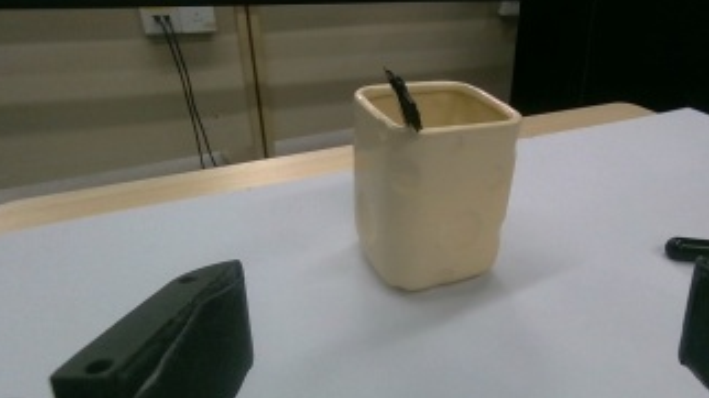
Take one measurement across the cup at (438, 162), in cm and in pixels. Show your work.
True size ≈ 13.1 cm
Opposite edges: (438, 82), (438, 284)
Size in pixels = 284 − 82 = 202 px
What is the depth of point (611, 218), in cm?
39.6
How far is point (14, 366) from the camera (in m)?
0.240
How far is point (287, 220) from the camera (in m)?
0.364
